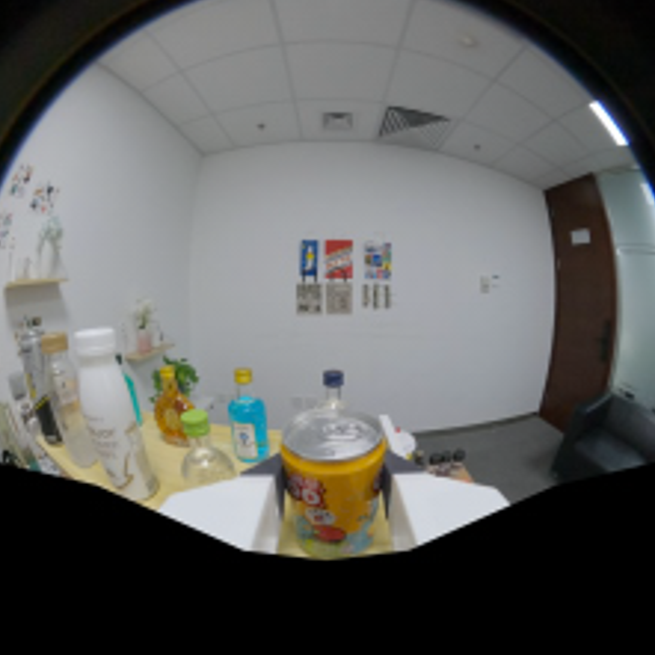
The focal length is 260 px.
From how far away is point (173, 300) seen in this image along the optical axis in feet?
5.557

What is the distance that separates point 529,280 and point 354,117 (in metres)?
2.096

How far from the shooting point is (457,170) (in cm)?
177.1

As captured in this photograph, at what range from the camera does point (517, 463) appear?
140.2 cm

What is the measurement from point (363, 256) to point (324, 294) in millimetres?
412

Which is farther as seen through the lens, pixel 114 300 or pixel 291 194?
pixel 291 194

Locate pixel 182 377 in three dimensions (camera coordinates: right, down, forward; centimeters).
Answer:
(-82.0, 28.5, 128.2)

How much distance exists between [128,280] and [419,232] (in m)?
2.062

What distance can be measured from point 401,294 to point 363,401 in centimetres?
89.9

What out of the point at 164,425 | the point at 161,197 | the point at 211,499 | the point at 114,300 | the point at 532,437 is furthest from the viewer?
the point at 532,437

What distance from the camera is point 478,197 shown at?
5.899 feet

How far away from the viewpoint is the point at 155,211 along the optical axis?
1327 millimetres

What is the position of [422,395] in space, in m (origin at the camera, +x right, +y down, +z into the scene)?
(0.793, 0.570, 2.016)

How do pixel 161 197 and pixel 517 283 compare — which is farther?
pixel 517 283

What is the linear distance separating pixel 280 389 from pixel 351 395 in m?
0.569

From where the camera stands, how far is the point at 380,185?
180.9cm

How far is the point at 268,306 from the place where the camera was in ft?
6.324

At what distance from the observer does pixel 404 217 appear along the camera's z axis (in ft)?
6.039

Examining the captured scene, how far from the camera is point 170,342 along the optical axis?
5.453 ft

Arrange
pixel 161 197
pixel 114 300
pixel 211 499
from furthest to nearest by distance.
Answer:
pixel 161 197, pixel 114 300, pixel 211 499

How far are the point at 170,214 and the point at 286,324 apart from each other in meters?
1.244

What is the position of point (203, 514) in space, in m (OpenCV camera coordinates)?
(-0.041, 0.062, 0.061)

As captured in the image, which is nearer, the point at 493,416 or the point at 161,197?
the point at 161,197
